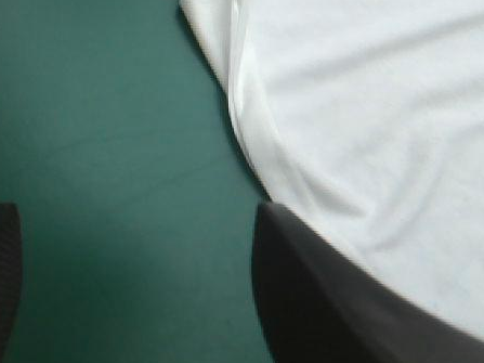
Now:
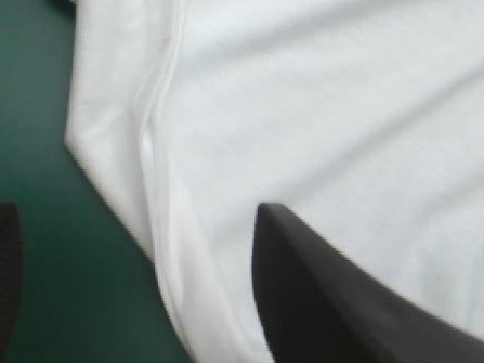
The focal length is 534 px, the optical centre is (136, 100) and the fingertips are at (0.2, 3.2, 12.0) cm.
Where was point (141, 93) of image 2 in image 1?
out of view
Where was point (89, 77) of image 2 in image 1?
out of view
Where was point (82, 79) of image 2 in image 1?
out of view
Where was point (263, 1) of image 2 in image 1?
out of view
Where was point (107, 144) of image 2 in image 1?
[208, 8]
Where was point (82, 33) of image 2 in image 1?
out of view
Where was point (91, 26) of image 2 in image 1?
out of view
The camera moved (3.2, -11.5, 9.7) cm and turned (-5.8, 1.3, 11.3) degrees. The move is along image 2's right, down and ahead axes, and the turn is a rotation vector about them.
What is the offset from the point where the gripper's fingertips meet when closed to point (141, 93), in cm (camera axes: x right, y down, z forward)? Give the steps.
In image 1: out of view, so can't triangulate
Estimated depth ~ 23.3 cm
Right of the camera = (x - centre x) * depth / focal length = (141 - 136) * 23.3 / 534 = 0.2 cm
Down from the camera = (y - centre y) * depth / focal length = (93 - 100) * 23.3 / 534 = -0.3 cm
Offset = (right, down, depth) - fingertips = (0.2, -0.3, 23.3) - (0.2, 3.2, 12.0) = (0.0, -3.5, 11.3) cm
Would the fingertips close on that exact spot? no
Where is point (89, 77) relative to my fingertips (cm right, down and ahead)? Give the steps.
In image 1: out of view, so can't triangulate
Estimated depth ~ 23.1 cm
Right of the camera = (x - centre x) * depth / focal length = (89 - 136) * 23.1 / 534 = -2.0 cm
Down from the camera = (y - centre y) * depth / focal length = (77 - 100) * 23.1 / 534 = -1.0 cm
Offset = (right, down, depth) - fingertips = (-2.0, -1.0, 23.1) - (0.2, 3.2, 12.0) = (-2.2, -4.2, 11.1) cm
Would the fingertips close on that exact spot? no
